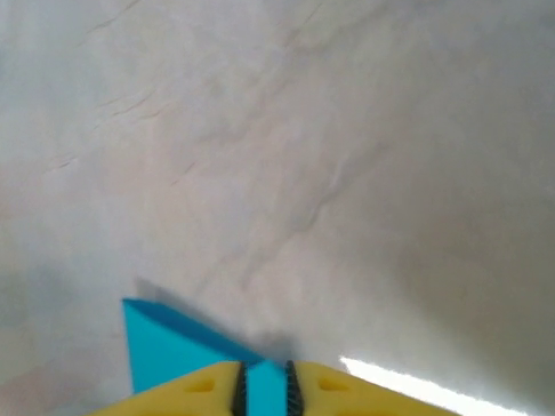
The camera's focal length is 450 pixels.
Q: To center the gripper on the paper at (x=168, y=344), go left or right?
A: Left
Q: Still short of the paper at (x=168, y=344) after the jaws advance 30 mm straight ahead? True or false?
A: True
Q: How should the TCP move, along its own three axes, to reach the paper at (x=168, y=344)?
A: Left: 34 mm, down: 40 mm, forward: 55 mm
